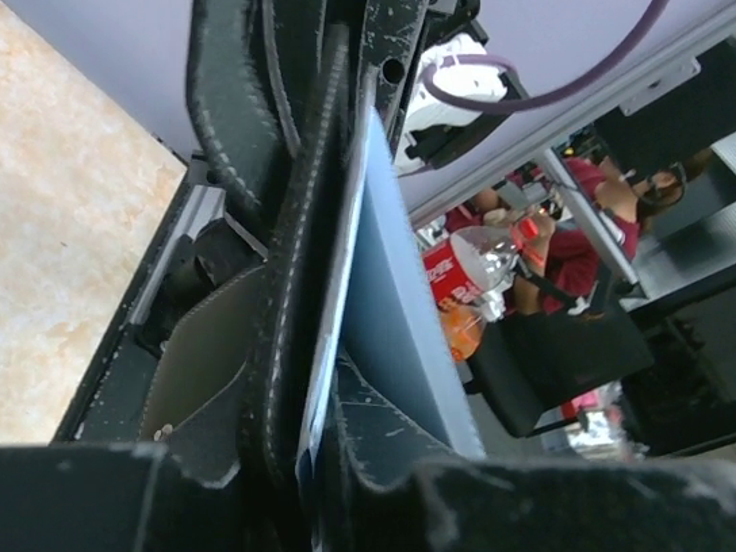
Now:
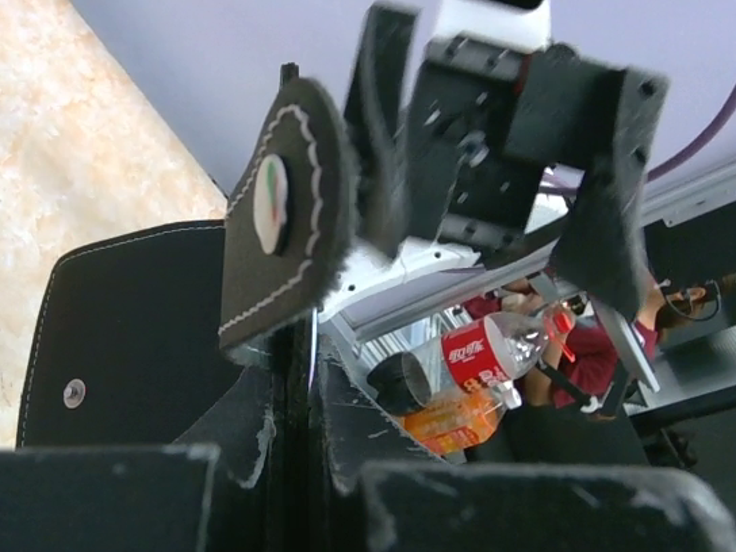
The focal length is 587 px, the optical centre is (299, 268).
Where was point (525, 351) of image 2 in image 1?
[495, 262]
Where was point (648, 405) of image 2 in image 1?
[649, 297]
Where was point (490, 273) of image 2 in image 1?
[451, 190]
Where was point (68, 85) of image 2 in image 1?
out of view
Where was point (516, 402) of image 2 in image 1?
[495, 314]
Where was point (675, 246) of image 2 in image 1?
[635, 134]
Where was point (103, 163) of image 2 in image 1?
[32, 137]
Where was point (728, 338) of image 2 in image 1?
[723, 219]
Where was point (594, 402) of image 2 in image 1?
[581, 303]
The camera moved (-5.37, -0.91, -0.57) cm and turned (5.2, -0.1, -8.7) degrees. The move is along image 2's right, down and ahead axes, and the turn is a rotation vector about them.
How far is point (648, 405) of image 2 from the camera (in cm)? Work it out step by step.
In image 1: (649, 297)
Lens distortion: small
Corrected for the turn = (649, 297) rotated by (-5.2, 0.1, 8.7) degrees = (642, 404)
Parallax in x = 642 - 648 = -6 px, too small to triangulate
Depth by eye ≈ 451.4 cm
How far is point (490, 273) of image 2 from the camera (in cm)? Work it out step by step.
In image 1: (451, 190)
Lens distortion: small
Corrected for the turn = (451, 190) rotated by (-5.2, 0.1, 8.7) degrees = (457, 267)
Parallax in x = 457 - 490 = -33 px
Pixels from centre = 457 - 299 = 158 px
Depth = (focal length × move right - pixels from centre × move ahead) / parallax = (587 × (-5.37) - 158 × (-0.57)) / (-33) = (-3152.19 - (-90.06)) / (-33) = -3062.13 / (-33) = 92.8 cm
